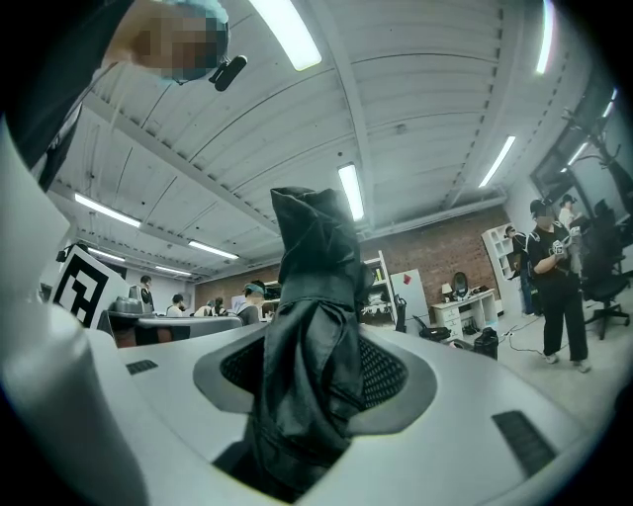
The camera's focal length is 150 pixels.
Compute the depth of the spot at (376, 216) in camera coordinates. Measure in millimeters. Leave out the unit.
3182
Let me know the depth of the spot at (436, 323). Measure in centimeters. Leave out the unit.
242.1
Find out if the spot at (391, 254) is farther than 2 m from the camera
yes
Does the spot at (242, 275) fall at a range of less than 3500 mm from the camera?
no
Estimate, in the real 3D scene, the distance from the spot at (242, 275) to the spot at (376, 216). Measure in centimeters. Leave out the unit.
448.5
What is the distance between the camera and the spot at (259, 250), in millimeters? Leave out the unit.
4173
